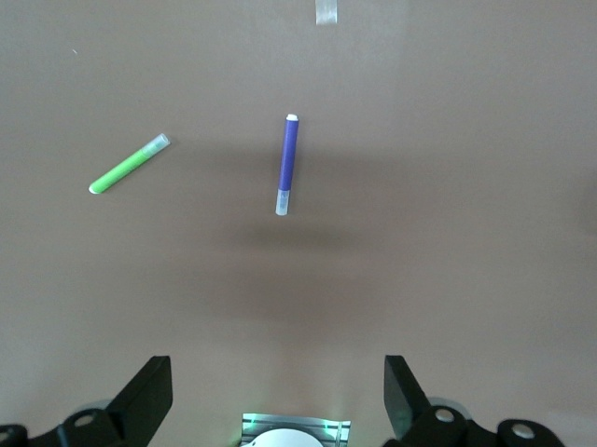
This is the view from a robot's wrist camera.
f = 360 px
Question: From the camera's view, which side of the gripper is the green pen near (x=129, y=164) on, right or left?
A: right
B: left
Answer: B: left

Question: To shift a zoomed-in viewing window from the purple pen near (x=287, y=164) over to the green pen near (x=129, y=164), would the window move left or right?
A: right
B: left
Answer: B: left

